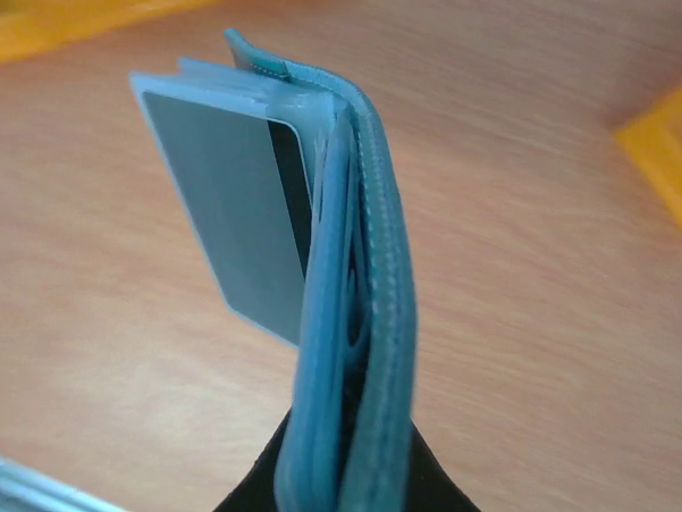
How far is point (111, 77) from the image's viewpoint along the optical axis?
0.351 m

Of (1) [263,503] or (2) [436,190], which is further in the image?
(2) [436,190]

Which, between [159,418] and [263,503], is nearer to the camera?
[263,503]

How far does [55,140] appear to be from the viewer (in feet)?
1.156

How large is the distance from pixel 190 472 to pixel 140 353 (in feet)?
0.334

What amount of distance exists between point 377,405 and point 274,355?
0.295 metres

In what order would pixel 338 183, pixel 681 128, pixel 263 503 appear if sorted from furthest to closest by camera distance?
pixel 681 128, pixel 338 183, pixel 263 503

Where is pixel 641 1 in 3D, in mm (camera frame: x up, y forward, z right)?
(196, 339, 232)

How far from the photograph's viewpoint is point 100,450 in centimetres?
35.2

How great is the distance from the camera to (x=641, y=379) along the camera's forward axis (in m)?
0.340

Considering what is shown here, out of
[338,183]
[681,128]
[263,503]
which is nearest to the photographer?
[263,503]

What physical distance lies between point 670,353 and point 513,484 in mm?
157

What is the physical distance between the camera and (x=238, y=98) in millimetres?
101

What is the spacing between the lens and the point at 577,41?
13.39 inches

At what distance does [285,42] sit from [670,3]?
298 millimetres

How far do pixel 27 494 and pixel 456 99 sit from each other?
0.462 m

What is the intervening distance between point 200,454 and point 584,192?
14.27 inches

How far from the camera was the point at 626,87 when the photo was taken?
0.339m

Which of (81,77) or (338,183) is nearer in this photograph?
(338,183)

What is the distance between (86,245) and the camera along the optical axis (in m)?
0.352

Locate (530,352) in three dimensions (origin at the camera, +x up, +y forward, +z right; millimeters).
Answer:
(-74, 342, 146)

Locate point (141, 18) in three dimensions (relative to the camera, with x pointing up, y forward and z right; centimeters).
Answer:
(17.5, 32.5, -14.7)

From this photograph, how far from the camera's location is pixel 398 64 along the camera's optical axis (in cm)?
34.4
